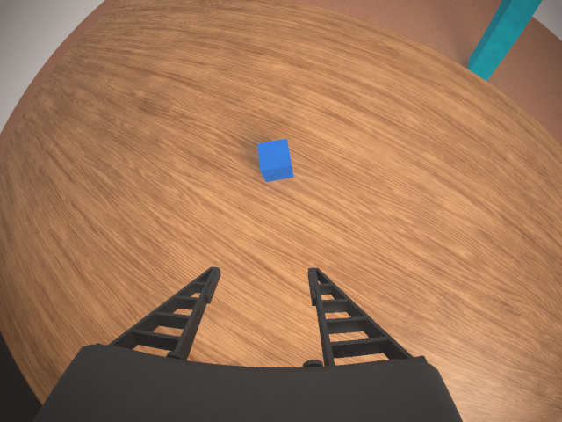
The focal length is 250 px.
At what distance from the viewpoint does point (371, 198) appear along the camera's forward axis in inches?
10.84

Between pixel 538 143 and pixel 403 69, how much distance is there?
28.6cm

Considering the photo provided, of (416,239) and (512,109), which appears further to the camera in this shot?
(512,109)

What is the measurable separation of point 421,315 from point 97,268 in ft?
1.414

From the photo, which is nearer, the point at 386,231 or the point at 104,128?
the point at 386,231

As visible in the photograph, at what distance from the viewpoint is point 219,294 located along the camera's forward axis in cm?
26.8

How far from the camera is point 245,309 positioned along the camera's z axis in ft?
0.857

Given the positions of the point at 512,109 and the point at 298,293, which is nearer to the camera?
the point at 298,293

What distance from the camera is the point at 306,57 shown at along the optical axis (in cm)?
33.6

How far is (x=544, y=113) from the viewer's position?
1098 mm

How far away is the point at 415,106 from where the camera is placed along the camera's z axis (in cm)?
29.8

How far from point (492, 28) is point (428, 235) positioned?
169.3 cm

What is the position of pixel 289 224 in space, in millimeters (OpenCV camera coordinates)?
(9, 15, 279)

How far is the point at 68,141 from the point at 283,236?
0.472 metres

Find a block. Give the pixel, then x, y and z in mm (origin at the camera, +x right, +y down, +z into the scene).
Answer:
(275,160), at (-6, -53, 262)

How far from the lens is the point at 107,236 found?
30.2 centimetres

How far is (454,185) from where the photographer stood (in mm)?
267

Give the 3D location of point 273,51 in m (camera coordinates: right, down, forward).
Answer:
(-0.012, -0.255, 0.347)
